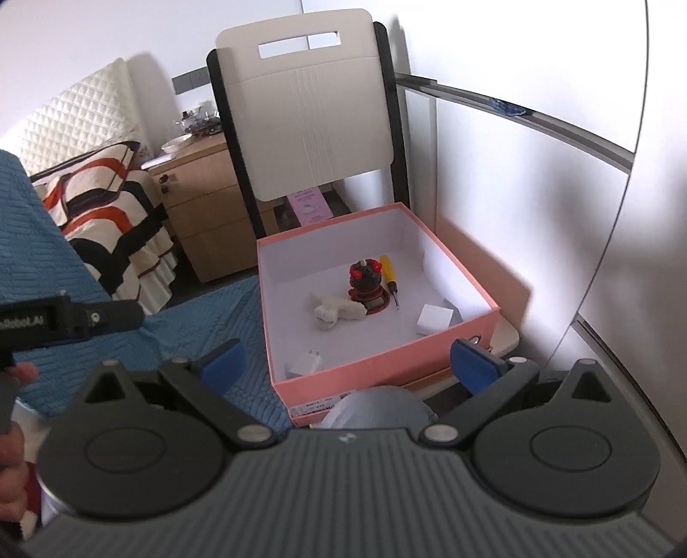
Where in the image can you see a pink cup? not visible
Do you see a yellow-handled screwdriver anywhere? yep
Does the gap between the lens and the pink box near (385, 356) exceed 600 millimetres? nope
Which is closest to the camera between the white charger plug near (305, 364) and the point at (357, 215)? white charger plug near (305, 364)
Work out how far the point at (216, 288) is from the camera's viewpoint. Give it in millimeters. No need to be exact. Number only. 1331
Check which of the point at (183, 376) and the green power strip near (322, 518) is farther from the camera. no green power strip in view
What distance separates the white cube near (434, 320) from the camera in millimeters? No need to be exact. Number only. 498
